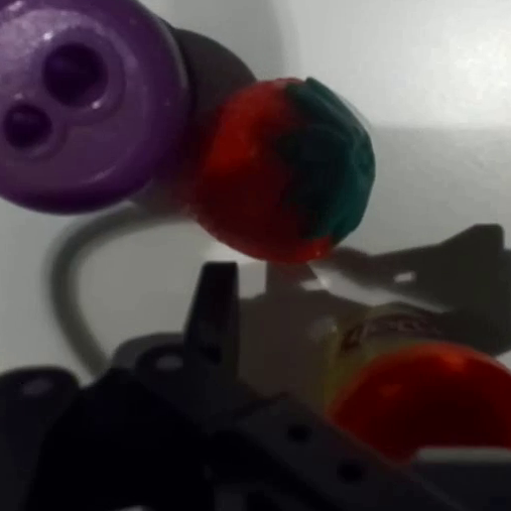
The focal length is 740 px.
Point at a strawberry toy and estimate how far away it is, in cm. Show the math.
Pixel: (281, 174)
Edge pixels: (257, 258), (314, 79)
Size in the image = √((314 - 257)² + (258 - 79)²) = 188 px
Actual size ≈ 4.2 cm
Depth = focal length · actual size / size in the image = 740 · 4.2 / 188 = 16.5 cm
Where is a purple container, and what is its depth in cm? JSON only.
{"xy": [64, 91], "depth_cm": 13.4}
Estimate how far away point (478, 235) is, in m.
0.206
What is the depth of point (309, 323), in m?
0.207
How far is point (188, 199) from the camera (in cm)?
16.4
